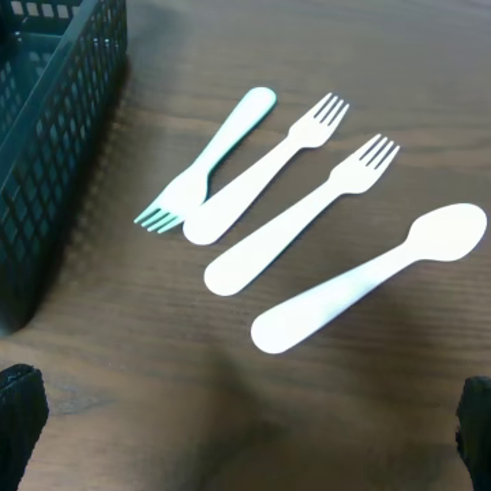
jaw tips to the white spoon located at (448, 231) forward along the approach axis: 7.0 in
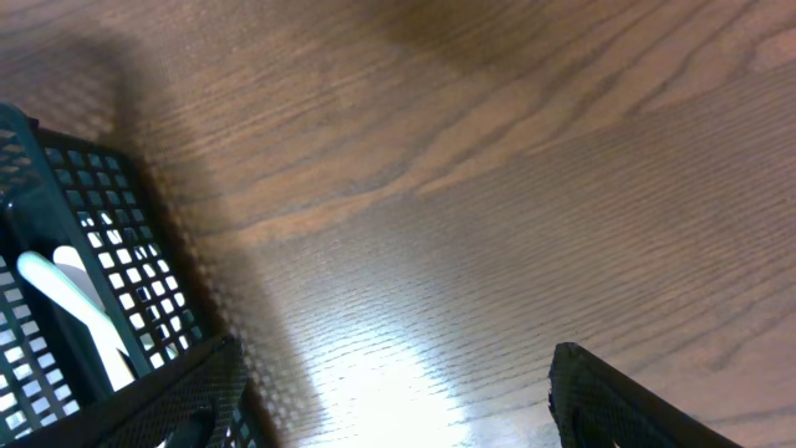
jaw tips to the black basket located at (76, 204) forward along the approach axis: 4.9 in
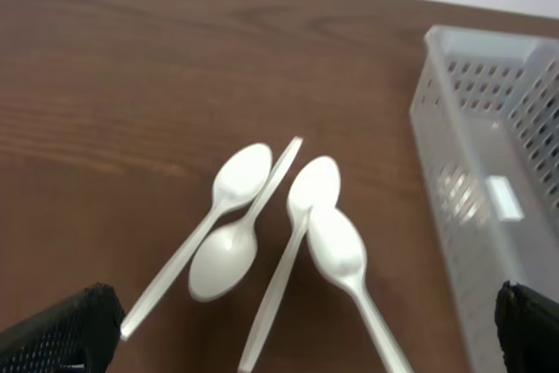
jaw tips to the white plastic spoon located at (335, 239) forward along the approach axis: 6.7 in
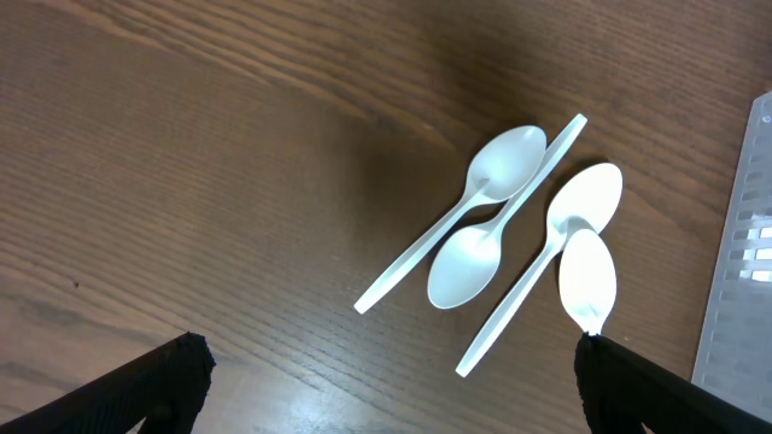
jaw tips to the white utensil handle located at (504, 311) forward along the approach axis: 5.2 in
